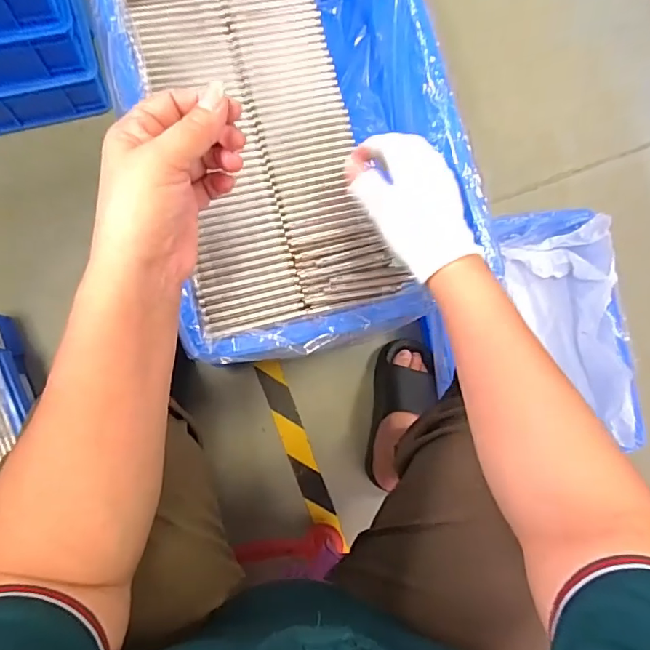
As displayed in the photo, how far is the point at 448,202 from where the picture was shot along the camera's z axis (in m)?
0.409

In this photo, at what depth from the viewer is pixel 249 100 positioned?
467mm

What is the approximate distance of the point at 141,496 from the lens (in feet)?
0.972

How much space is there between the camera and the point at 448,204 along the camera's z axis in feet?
1.334

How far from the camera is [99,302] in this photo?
25.8 cm

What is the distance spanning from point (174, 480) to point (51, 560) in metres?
0.130

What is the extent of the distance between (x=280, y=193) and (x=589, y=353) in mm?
638

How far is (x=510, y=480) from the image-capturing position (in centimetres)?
35.4

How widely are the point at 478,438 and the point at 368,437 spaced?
1.560 feet

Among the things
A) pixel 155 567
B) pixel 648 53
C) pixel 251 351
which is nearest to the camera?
pixel 155 567

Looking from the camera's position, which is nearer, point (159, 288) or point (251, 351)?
point (159, 288)

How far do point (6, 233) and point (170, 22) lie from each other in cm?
63.7

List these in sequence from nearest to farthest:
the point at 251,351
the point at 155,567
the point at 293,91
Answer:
the point at 155,567
the point at 251,351
the point at 293,91

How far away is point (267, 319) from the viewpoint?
0.435m

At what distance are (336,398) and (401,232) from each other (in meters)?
0.505

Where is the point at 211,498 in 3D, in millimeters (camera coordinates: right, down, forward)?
(-106, 160, 441)

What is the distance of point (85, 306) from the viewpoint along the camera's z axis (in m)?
0.260

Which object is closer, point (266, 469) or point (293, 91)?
point (293, 91)

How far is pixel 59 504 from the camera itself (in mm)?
258

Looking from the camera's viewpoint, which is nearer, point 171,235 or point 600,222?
point 171,235

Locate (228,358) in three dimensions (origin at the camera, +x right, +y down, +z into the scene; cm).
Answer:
(-8.3, 2.8, 40.6)

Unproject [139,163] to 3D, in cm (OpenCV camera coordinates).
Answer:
(-10.1, -8.7, 25.7)

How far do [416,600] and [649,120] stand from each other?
1008 millimetres
